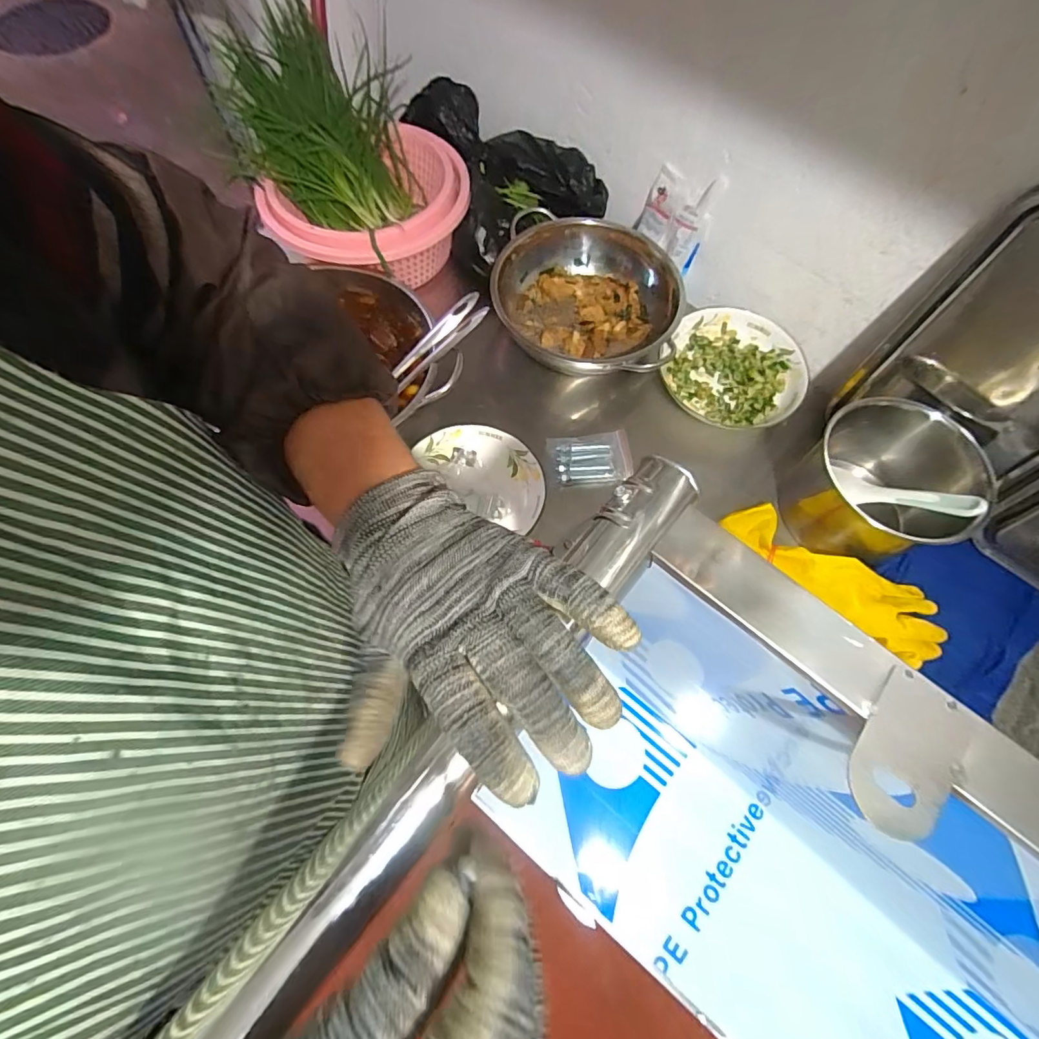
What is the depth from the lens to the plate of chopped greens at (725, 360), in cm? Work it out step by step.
Edge pixels: (659, 370), (808, 370)
True size across the view ≈ 21.2 cm
Size in the image = 808 - 659 = 149 px
Focal length ≈ 490 px
Distance from the camera = focal length * true size / size in the image = 490 * 21.2 / 149 = 69.7 cm
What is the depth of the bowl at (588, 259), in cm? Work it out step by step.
Edge pixels: (489, 293), (684, 293)
True size across the view ≈ 28.1 cm
Size in the image = 684 - 489 = 195 px
Distance from the camera = focal length * true size / size in the image = 490 * 28.1 / 195 = 70.6 cm
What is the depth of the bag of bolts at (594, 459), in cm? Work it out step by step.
Edge pixels: (548, 465), (631, 455)
True size across the view ≈ 10.8 cm
Size in the image = sqrt((631 - 548)^2 + (465 - 455)^2) = 84 px
Distance from the camera = focal length * true size / size in the image = 490 * 10.8 / 84 = 63.0 cm
